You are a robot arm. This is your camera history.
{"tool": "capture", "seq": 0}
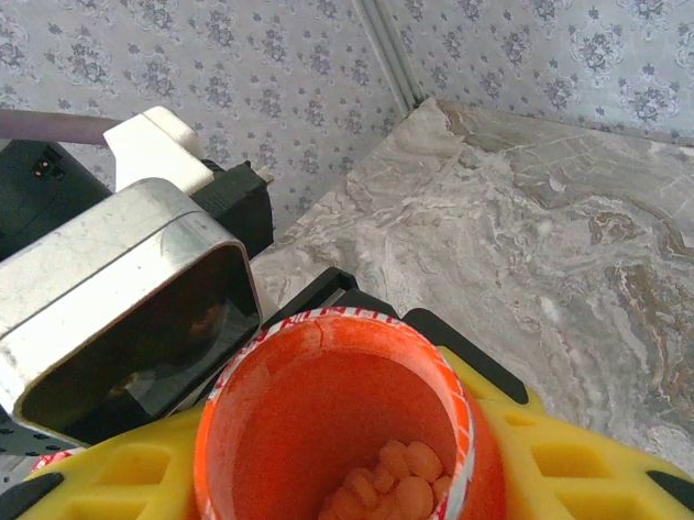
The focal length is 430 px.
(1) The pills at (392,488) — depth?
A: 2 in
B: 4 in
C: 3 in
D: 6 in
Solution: B
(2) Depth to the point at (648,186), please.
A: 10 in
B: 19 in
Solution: B
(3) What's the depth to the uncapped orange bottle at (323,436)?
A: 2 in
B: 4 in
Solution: B
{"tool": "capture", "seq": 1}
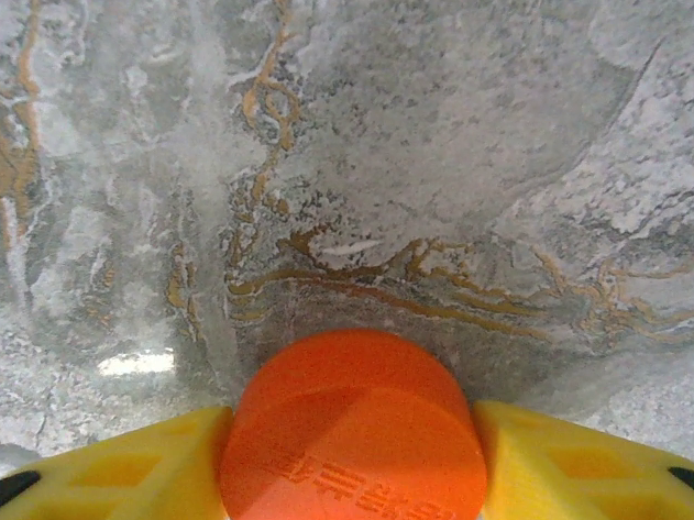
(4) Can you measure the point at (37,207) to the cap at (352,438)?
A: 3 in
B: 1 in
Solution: A
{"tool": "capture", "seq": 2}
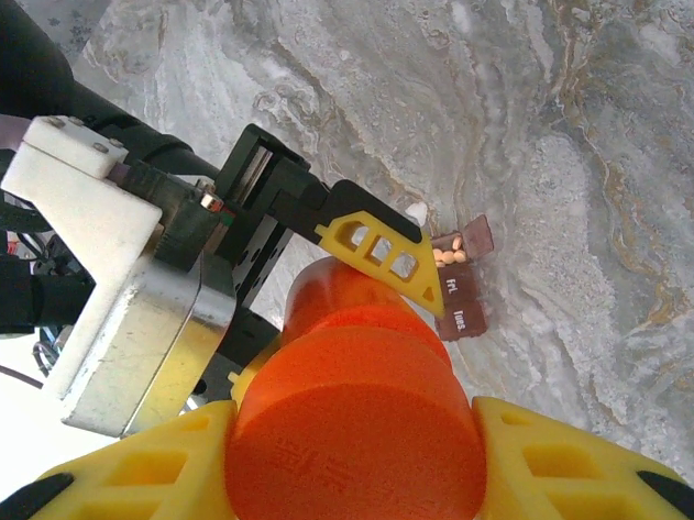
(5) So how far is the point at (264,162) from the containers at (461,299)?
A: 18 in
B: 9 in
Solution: B
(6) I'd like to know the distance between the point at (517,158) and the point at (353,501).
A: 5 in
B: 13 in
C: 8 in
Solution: B
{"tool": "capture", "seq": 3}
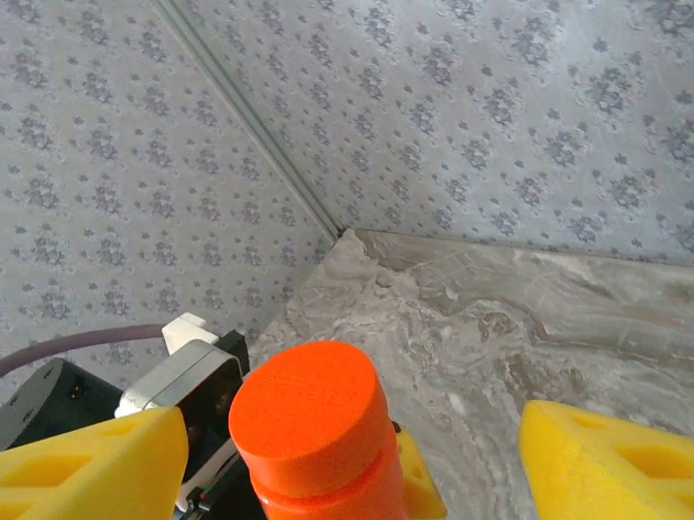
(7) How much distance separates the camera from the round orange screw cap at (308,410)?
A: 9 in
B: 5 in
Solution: B
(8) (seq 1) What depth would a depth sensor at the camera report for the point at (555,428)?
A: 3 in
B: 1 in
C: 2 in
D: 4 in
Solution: A
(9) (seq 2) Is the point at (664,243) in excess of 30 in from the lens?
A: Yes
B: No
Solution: B
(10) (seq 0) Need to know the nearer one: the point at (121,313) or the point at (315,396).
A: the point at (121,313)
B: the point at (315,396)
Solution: A
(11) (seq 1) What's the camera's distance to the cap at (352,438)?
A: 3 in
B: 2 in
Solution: A
